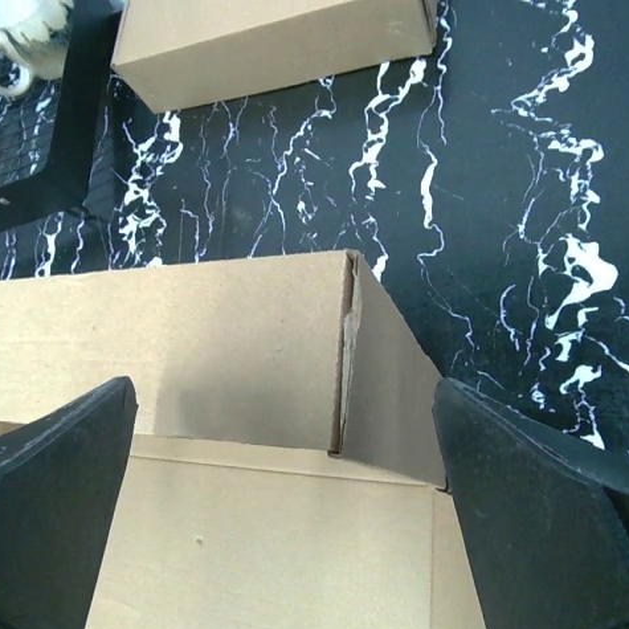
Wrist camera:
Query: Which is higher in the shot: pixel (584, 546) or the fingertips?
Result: the fingertips
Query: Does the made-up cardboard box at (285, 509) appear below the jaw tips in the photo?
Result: yes
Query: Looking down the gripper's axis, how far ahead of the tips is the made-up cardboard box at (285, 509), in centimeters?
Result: 3.9
